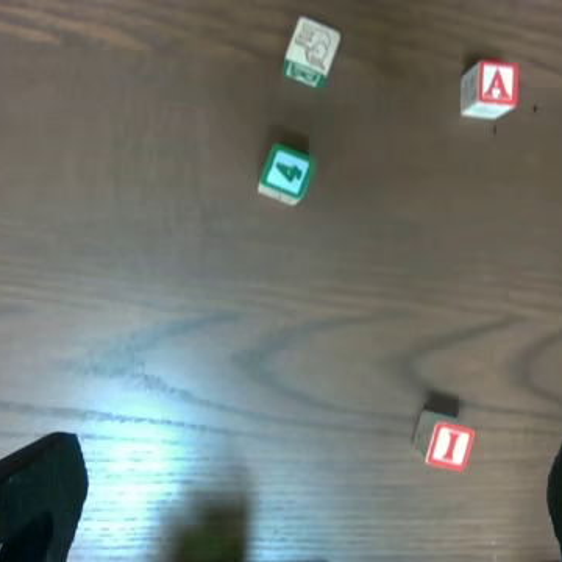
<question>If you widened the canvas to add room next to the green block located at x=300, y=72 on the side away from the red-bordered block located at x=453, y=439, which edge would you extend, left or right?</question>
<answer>left</answer>
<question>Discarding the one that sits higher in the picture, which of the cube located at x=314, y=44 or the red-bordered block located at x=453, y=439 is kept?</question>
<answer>the red-bordered block</answer>
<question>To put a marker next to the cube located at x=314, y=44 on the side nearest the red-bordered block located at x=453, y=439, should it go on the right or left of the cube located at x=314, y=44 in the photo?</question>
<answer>right</answer>
